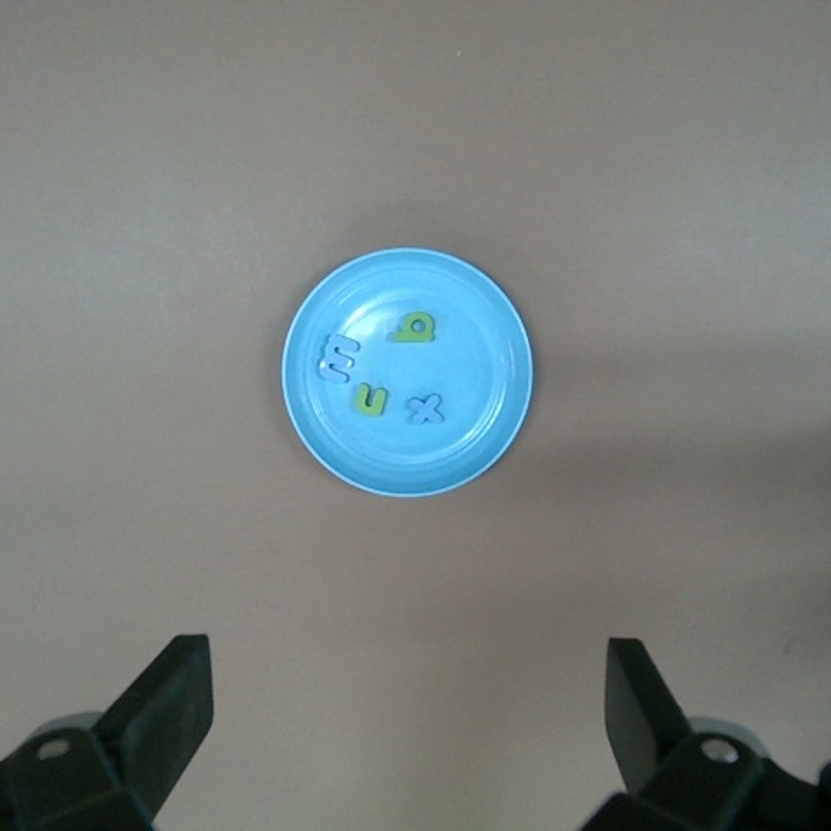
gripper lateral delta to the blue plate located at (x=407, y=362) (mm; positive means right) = -26
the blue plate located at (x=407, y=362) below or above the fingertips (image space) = above
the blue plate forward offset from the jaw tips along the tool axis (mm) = 397
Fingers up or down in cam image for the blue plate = up
